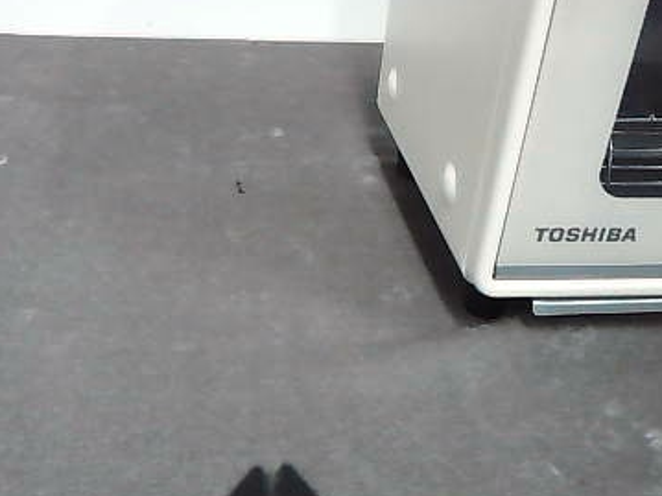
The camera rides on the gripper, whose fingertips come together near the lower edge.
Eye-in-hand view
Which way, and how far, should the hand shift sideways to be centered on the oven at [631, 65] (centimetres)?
Right: 12.4 cm
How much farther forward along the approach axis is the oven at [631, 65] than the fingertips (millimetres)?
About 198 mm
